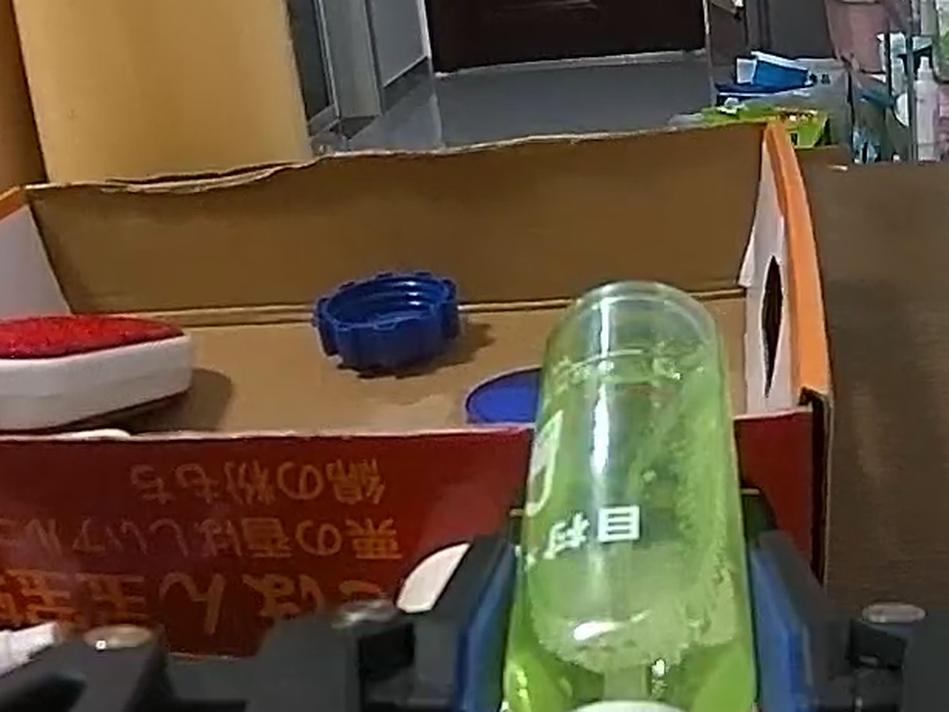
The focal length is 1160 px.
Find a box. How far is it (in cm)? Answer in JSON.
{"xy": [296, 483], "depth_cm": 22.7}
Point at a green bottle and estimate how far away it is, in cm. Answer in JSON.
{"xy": [630, 644], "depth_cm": 11.9}
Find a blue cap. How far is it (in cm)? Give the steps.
Position in the image: (390, 322)
Opposite edges: (319, 337), (458, 309)
Size in pixels = sqrt((458 - 319)**2 + (337 - 309)**2) = 142 px
Real size ~ 5.2 cm
Distance from the camera = focal length * real size / size in pixels = 1160 * 5.2 / 142 = 42.5 cm
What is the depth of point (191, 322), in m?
0.466
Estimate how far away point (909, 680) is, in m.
0.087
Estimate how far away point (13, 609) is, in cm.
25.3
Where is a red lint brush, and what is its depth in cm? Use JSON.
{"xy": [64, 372], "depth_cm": 31.2}
